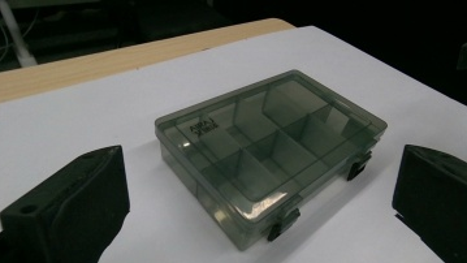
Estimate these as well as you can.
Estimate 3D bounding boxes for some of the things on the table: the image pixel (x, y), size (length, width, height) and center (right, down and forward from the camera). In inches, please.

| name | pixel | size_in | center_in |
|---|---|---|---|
| clear plastic compartment box | [251, 155] | [7.7, 5.6, 2.0] | [1.7, 0.5, 11.2] |

